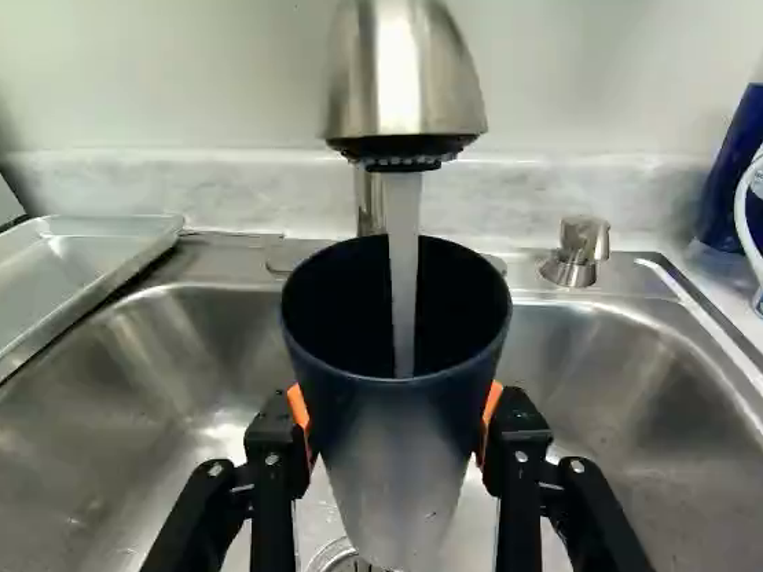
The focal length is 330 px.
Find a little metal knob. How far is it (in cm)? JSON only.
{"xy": [576, 255], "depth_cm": 30.8}
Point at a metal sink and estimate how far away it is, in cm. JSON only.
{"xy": [92, 454], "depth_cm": 29.3}
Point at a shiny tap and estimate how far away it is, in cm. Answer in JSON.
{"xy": [408, 69], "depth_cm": 8.7}
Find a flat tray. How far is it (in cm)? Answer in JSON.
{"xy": [43, 294], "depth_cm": 32.9}
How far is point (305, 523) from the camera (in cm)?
35.3
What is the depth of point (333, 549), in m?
0.340
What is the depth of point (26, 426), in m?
0.247
